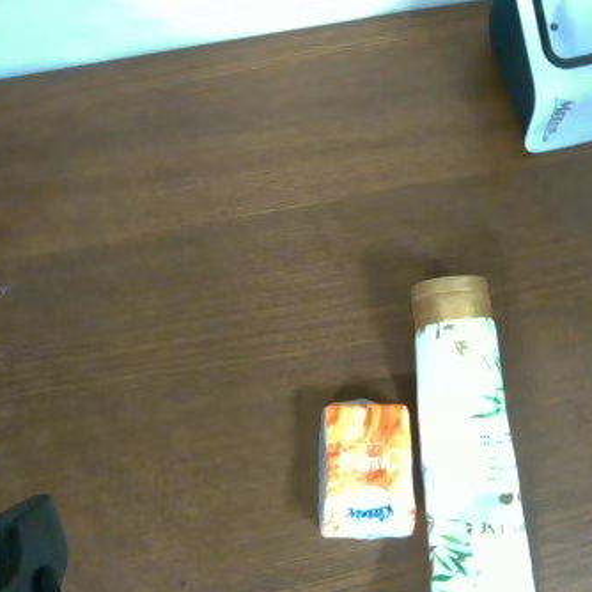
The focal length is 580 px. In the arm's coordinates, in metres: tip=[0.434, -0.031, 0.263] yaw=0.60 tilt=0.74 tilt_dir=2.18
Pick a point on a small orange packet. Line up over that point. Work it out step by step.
Small orange packet: pixel (369, 507)
Spot straight below the gripper: (350, 501)
Offset right in the picture ~ 0.011 m
Offset up in the picture ~ -0.004 m
Picture right, in the arm's axes = (cos(yaw), sin(yaw)) = (cos(0.60), sin(0.60)) = (0.825, 0.565)
Picture up, in the arm's axes = (-sin(yaw), cos(yaw)) = (-0.565, 0.825)
Move = offset right * picture right + offset up * picture up = 0.011 * (0.825, 0.565) + (-0.004) * (-0.565, 0.825) = (0.011, 0.003) m
New position = tip + move = (0.434, -0.031) + (0.011, 0.003) = (0.445, -0.028) m
Length of the move = sqrt(0.011**2 + 0.003**2) = 0.011 m
Lined up already (within 0.02 m)? 0.011 < 0.02, so yes
